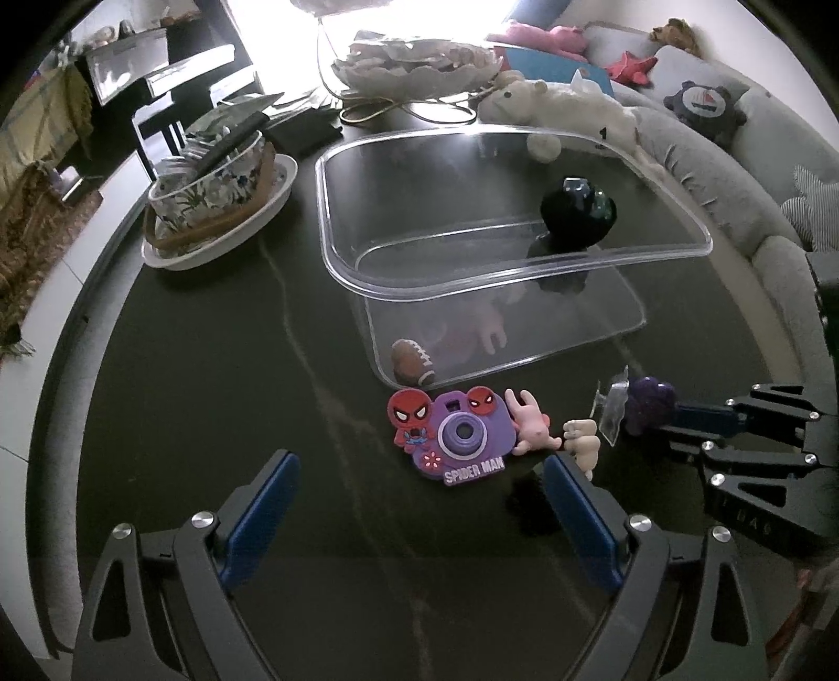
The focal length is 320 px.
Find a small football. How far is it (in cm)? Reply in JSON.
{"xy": [412, 362], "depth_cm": 17.7}
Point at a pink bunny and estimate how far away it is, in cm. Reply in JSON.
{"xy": [530, 427], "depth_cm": 16.3}
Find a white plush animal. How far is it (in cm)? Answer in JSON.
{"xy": [567, 105], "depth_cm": 30.7}
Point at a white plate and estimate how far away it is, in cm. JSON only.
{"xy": [250, 230], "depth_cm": 26.1}
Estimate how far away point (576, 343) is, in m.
0.20
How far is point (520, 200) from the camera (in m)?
0.25
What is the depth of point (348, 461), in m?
0.17
